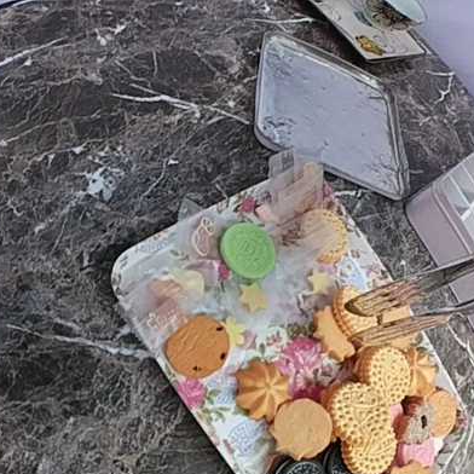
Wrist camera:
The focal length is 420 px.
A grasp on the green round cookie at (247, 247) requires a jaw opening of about 0.044 m.
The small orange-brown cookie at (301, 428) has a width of 0.039 m.
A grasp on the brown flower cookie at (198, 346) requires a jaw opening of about 0.043 m.
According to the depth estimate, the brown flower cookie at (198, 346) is 0.270 m from the camera.
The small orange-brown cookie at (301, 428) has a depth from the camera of 0.262 m.
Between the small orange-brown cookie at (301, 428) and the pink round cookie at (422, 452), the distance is 0.140 m.
